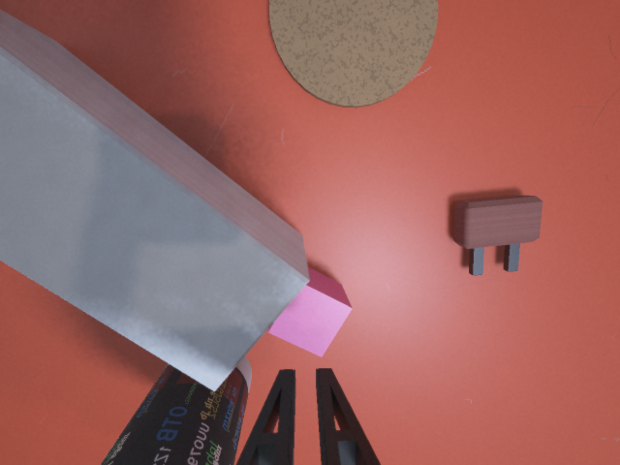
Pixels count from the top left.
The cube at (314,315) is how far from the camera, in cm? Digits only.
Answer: 13.6
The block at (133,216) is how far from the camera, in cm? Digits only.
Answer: 8.1
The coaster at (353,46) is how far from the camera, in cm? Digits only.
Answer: 13.7
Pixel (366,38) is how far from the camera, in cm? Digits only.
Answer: 13.7
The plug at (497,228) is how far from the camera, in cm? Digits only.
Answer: 15.1
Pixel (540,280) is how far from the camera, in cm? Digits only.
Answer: 17.5
